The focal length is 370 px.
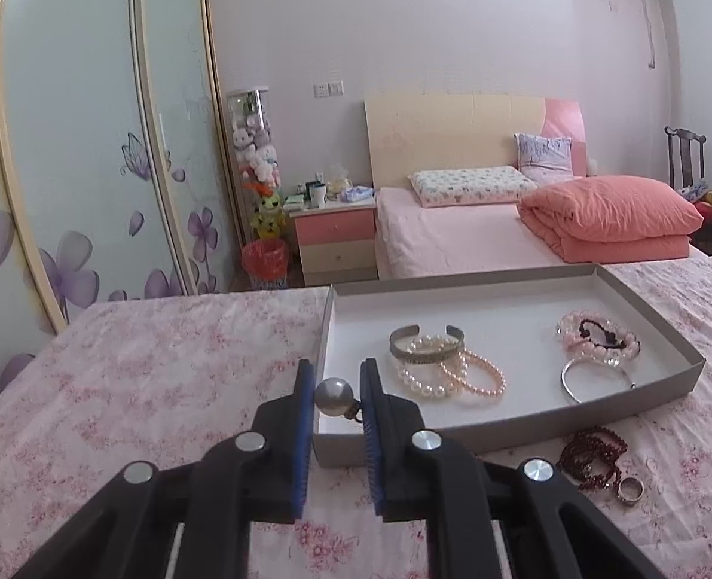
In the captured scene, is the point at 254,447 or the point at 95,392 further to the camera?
the point at 95,392

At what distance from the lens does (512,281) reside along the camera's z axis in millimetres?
389

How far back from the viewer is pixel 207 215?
5.933 ft

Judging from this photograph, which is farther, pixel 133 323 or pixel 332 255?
pixel 332 255

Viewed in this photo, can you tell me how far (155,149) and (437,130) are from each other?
1.559 m

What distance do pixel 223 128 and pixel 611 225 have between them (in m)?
2.120

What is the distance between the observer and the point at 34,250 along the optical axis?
2.035ft

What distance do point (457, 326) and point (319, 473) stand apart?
200 millimetres

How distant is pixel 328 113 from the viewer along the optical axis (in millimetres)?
2032

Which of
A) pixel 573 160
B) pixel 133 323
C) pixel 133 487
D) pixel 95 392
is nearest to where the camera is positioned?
pixel 133 487

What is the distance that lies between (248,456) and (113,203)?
4.268 ft

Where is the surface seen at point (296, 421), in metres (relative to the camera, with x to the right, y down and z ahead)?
(-0.015, 0.033, 0.088)

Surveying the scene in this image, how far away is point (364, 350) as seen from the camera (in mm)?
337

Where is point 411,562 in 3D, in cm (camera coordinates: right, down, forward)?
(3.2, 14.8, 15.8)

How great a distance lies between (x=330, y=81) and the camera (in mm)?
1945

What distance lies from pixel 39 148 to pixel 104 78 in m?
0.439

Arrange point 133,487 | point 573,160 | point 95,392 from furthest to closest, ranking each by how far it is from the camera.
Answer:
point 573,160 > point 95,392 > point 133,487

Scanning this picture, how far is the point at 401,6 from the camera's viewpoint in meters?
1.729

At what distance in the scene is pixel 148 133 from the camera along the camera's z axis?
1.229 metres

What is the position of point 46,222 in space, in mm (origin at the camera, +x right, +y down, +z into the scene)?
(-822, -176, 711)

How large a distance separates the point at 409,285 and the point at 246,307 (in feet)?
0.650

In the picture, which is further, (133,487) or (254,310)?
(254,310)

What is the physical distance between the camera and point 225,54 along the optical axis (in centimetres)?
182.7
